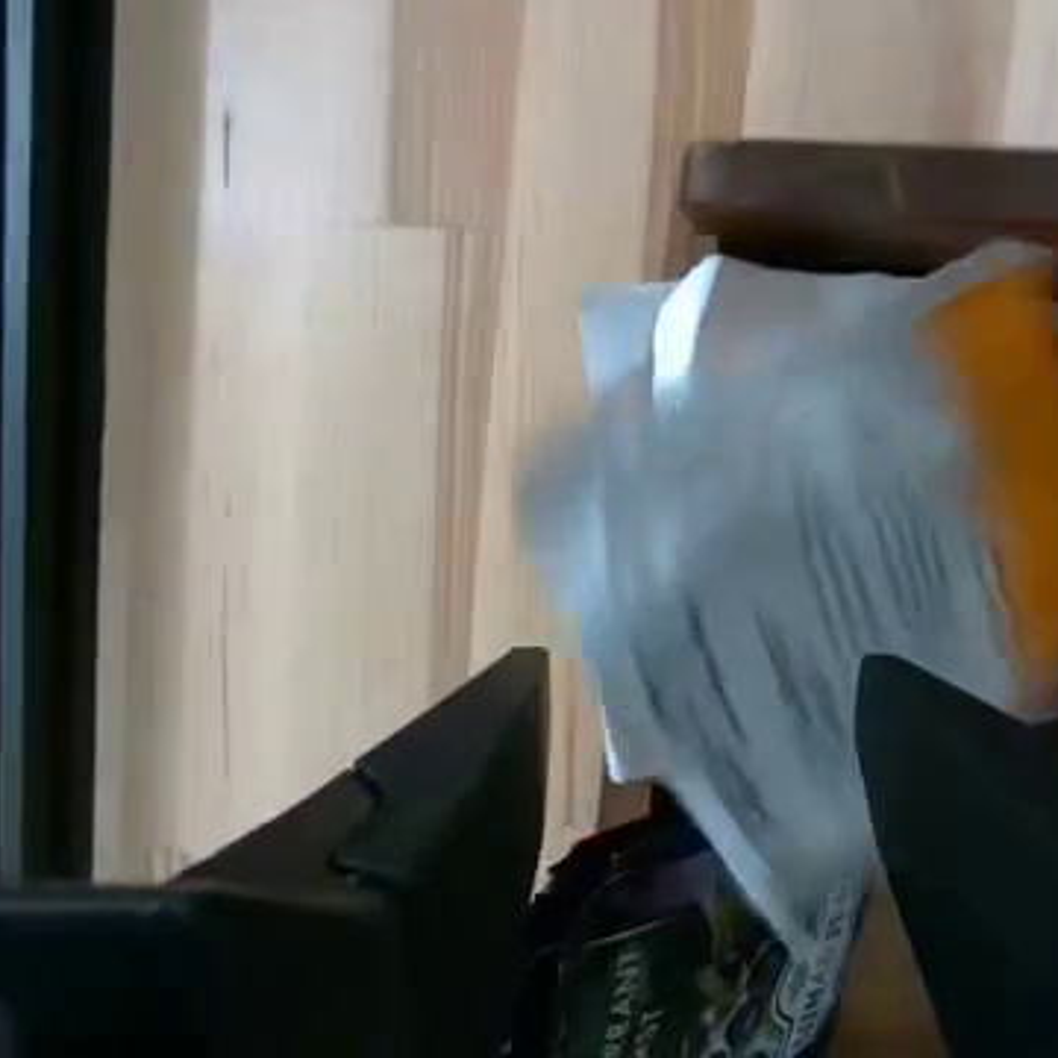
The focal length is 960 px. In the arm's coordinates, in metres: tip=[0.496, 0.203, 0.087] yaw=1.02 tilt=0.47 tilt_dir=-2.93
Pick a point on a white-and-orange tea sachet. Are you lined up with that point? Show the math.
White-and-orange tea sachet: pixel (821, 559)
Where the gripper would land: (724, 704)
Offset right in the picture ≈ 0.010 m
Offset up in the picture ≈ 0.016 m
Picture right, in the arm's axes = (cos(yaw), sin(yaw)) = (cos(1.02), sin(1.02)) = (0.523, 0.852)
Picture up, in the arm's axes = (-sin(yaw), cos(yaw)) = (-0.852, 0.523)
Move = offset right · picture right + offset up · picture up = 0.010 · (0.523, 0.852) + 0.016 · (-0.852, 0.523) = (-0.008, 0.017) m
Goal = tip + move = (0.496, 0.203) + (-0.008, 0.017) = (0.488, 0.220) m
Length of the move = √((-0.008)² + 0.017²) = 0.019 m
Lined up (within 0.02 m)? 0.019 < 0.02, so yes
